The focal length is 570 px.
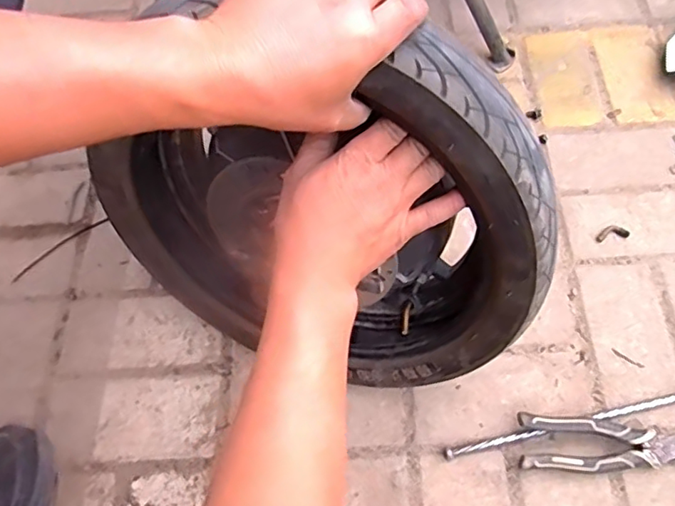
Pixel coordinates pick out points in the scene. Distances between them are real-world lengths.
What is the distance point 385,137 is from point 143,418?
0.434 meters

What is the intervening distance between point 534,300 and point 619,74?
52.2 cm

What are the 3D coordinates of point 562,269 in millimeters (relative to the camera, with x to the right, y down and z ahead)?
(264, 20, 659)

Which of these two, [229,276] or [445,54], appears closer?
[445,54]

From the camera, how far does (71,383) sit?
65.8 cm

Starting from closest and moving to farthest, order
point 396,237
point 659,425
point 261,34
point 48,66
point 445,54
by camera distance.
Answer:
1. point 48,66
2. point 261,34
3. point 445,54
4. point 396,237
5. point 659,425

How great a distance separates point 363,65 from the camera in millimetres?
311

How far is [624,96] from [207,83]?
673 millimetres

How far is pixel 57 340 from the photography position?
0.683 meters

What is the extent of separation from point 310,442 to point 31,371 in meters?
0.489

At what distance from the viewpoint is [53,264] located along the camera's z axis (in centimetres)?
73.1

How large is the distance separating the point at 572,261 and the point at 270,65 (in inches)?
19.44

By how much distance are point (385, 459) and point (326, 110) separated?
395 mm

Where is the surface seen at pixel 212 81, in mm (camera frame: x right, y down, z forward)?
(-61, -84, 288)

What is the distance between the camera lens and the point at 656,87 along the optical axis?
0.763 meters

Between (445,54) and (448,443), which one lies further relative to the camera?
(448,443)

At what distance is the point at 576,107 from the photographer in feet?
2.506

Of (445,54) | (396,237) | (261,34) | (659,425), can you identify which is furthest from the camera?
(659,425)

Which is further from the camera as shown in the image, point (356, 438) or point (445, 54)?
point (356, 438)

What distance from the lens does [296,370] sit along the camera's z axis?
0.328m

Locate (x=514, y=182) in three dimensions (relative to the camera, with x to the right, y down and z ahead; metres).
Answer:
(0.112, -0.044, 0.356)

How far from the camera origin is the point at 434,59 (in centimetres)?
33.7

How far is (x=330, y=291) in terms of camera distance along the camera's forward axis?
1.170 feet
